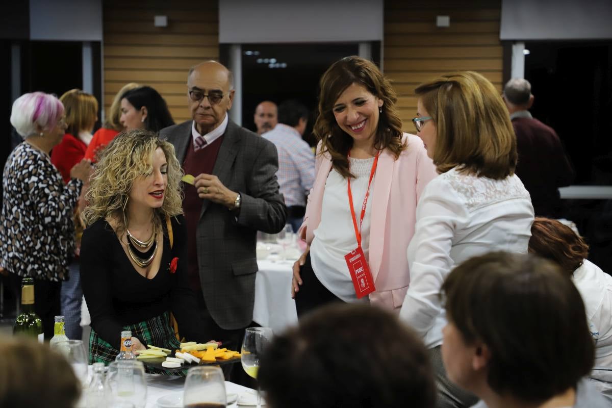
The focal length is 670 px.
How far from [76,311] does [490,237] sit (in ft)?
12.3

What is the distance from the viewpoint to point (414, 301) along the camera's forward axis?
1866 mm

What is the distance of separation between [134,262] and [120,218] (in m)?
0.19

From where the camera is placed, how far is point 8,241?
389cm

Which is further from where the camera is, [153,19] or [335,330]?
[153,19]

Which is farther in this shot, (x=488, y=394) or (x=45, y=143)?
(x=45, y=143)

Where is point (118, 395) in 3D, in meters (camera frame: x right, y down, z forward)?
(-0.47, 0.48, 1.68)

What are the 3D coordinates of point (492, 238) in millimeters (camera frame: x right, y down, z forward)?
(527, 97, 1900)

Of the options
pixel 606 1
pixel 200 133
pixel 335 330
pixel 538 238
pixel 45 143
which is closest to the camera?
pixel 335 330

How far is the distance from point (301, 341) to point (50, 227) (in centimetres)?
341

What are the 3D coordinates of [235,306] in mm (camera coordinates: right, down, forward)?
(-338, 491, 3227)

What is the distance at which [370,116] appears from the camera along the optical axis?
99.1 inches

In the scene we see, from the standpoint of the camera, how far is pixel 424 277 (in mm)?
1848

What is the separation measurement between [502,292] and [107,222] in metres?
1.80

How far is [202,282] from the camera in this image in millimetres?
3164

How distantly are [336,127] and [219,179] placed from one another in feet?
2.70

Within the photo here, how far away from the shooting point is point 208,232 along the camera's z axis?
3.16 metres

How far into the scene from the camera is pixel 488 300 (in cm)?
113

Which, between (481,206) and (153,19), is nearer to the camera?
(481,206)

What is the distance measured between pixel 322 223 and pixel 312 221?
8cm

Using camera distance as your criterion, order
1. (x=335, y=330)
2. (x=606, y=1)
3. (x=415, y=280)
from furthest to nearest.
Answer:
(x=606, y=1) → (x=415, y=280) → (x=335, y=330)

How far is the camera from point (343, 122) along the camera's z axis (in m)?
2.53

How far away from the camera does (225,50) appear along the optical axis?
7.58 meters
